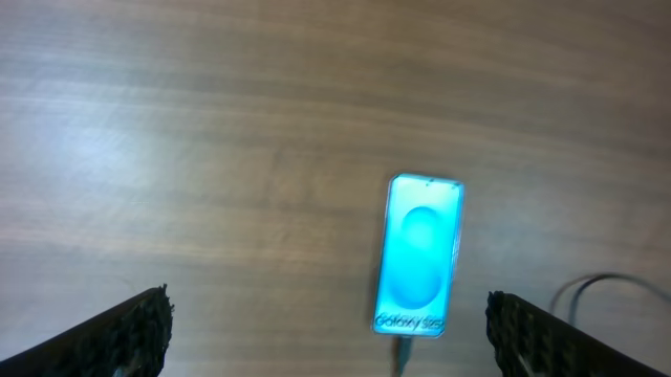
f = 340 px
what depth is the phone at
The camera is 312 mm from the phone.
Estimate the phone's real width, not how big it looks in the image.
About 70 mm.
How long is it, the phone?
I'd guess 146 mm.
